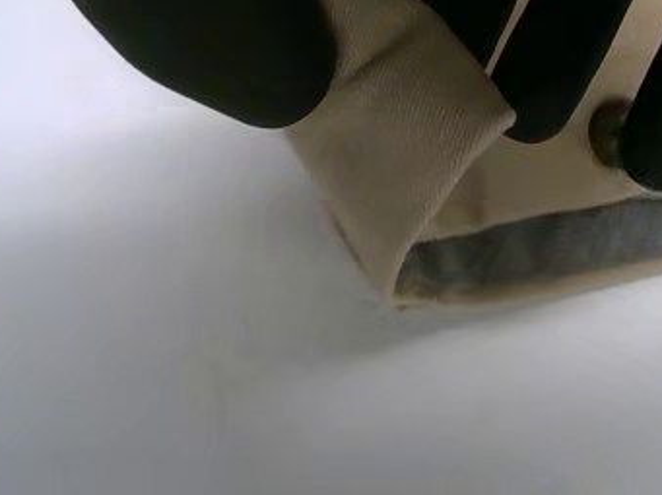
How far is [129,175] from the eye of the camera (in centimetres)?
23.3

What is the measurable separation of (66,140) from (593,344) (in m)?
0.167

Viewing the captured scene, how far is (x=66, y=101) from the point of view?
0.237m

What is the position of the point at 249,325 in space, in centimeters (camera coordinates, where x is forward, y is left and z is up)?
(22.5, 2.2, -2.1)

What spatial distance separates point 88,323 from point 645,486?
0.164 meters

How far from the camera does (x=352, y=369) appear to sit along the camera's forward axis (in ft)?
0.730

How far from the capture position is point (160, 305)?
22.6 centimetres

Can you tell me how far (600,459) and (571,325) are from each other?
3.8cm

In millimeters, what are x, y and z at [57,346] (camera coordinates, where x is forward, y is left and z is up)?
(224, 74, -26)

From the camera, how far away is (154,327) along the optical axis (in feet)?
0.738

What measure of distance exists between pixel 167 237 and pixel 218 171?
2.4 centimetres

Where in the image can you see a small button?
(610,136)

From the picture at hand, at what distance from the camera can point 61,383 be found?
0.222m

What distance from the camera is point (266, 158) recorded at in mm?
235

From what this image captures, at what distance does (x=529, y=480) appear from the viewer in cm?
21.7
